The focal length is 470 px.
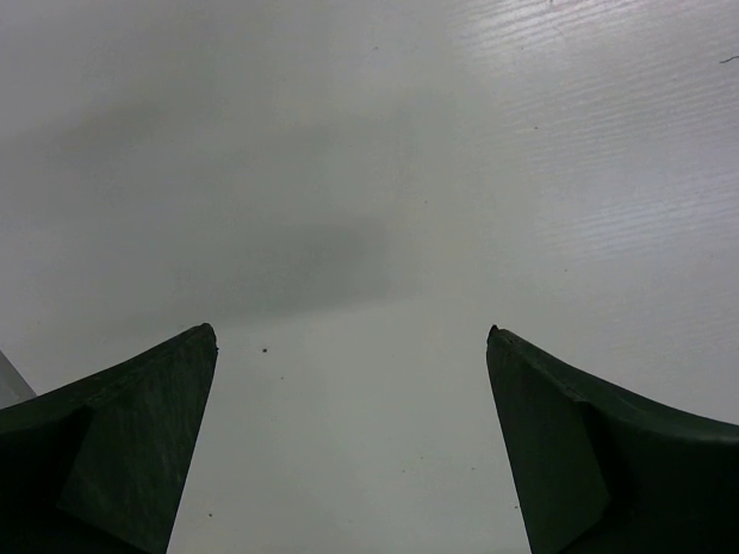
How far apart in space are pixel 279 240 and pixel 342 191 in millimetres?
44

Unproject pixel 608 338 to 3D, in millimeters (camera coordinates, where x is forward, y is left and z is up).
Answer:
(269, -139, -36)

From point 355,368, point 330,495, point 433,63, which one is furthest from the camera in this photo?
point 330,495

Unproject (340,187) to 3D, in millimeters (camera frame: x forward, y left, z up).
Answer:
(235, 15, 45)

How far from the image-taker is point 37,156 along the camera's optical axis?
0.23 m

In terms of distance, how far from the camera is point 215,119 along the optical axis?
0.729ft

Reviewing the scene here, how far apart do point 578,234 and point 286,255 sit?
0.15m

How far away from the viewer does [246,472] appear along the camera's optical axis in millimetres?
342

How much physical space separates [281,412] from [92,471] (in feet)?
0.77

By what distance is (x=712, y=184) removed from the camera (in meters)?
0.22

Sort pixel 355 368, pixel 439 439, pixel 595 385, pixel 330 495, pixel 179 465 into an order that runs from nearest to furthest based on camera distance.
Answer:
1. pixel 595 385
2. pixel 179 465
3. pixel 355 368
4. pixel 439 439
5. pixel 330 495

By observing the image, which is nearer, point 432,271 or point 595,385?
point 595,385

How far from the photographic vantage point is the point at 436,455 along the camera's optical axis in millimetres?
323

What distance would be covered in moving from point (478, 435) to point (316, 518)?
0.15 meters

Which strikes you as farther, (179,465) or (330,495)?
(330,495)

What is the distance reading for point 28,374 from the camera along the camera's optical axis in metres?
0.31

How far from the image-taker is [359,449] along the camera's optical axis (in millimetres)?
324

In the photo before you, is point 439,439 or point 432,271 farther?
point 439,439

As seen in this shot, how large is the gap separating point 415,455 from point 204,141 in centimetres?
24.2

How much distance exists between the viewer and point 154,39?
207 millimetres

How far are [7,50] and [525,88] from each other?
235mm

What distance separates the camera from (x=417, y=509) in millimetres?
353

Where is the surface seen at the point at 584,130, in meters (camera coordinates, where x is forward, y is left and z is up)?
(0.215, -0.100, 0.068)
